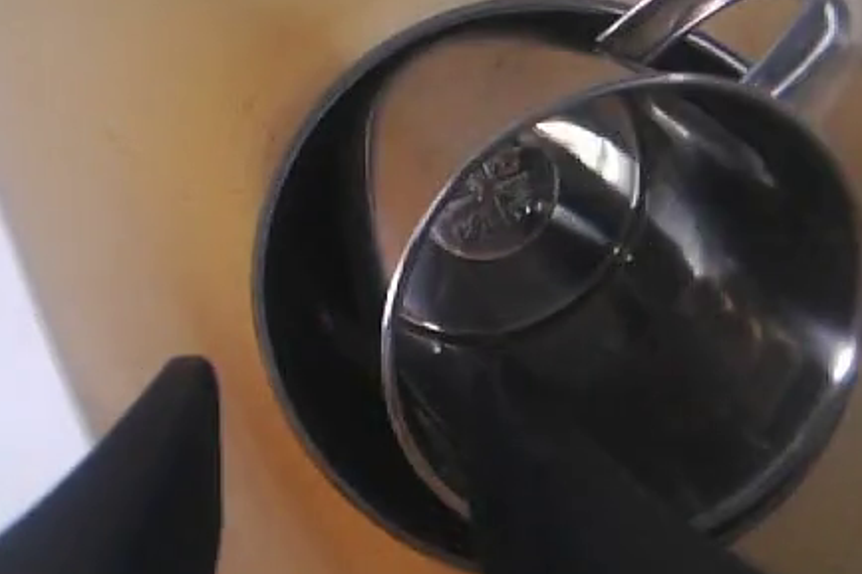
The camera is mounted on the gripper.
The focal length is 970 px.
Question: how do i move the hand so it points straight at the circle bin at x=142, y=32, left/right and up/down
Answer: 5.2 cm left, 1.4 cm up

Question: After a 7.7 cm push forward along its pointing axis, is the end effector still shy of the circle bin?
Answer: yep

